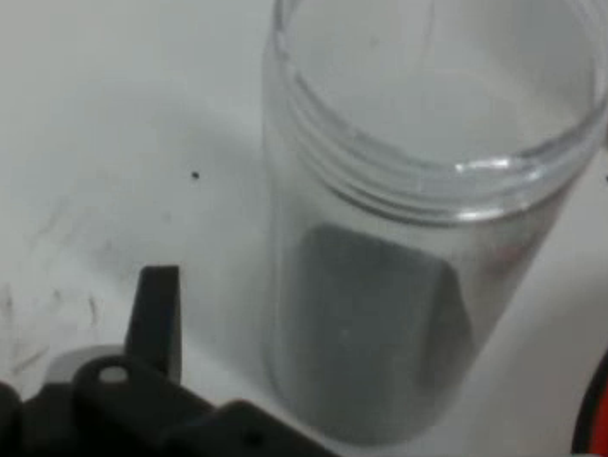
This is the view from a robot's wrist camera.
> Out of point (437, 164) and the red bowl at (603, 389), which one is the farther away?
The red bowl at (603, 389).
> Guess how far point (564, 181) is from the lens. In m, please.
Roughly 0.192 m.
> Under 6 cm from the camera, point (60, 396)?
No.
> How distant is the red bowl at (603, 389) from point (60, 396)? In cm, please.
Roughly 17.4 cm.
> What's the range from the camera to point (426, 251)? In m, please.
Roughly 0.199 m.
